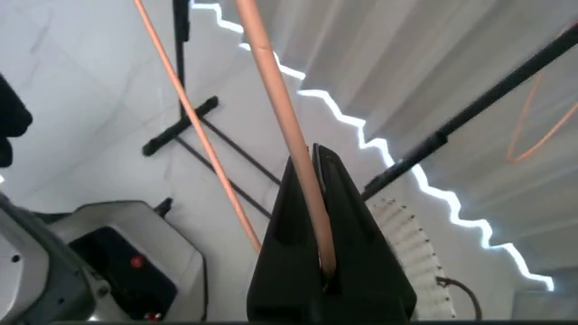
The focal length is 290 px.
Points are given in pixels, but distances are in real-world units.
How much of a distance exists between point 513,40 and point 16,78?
1.770 metres

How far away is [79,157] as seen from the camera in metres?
1.075

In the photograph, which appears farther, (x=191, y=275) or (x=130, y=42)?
(x=130, y=42)

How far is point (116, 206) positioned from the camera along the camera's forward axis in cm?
79.9

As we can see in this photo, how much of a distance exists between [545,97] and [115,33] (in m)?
1.744

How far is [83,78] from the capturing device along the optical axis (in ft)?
4.014

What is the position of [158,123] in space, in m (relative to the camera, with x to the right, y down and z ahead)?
(-0.538, -0.171, 1.232)

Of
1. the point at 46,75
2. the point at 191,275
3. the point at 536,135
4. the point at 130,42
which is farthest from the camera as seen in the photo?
the point at 130,42

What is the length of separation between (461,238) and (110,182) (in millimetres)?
1544

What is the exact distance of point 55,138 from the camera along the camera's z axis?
1078 millimetres

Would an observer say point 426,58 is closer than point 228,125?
Yes

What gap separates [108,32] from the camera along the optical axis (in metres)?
1.363

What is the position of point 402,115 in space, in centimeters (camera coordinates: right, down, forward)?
(50.5, -21.2, 127.5)

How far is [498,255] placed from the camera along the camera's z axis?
1411 mm

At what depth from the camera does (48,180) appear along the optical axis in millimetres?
1008

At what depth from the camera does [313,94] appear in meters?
1.518

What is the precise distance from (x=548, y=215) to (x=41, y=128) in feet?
6.529

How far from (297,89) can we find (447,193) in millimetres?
908

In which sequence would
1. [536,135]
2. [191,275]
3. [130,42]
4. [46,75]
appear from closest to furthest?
[191,275] < [536,135] < [46,75] < [130,42]

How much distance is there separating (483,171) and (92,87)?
1675 mm

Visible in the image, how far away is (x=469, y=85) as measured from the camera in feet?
3.415

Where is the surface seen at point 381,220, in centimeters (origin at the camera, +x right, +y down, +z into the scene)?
(29.5, 17.7, 90.9)

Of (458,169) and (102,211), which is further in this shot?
(458,169)
